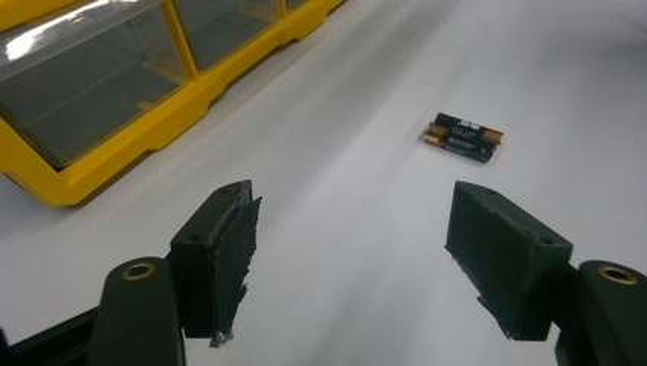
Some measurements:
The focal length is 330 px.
1. Find the depth of the organizer located at 118,66. Use centimetres. Round it.
21
2. Say the depth of the battery located at 455,133. Use centimetres. Round it.
25
3. how long is the battery located at 455,133
Use centimetres. Round it.
5
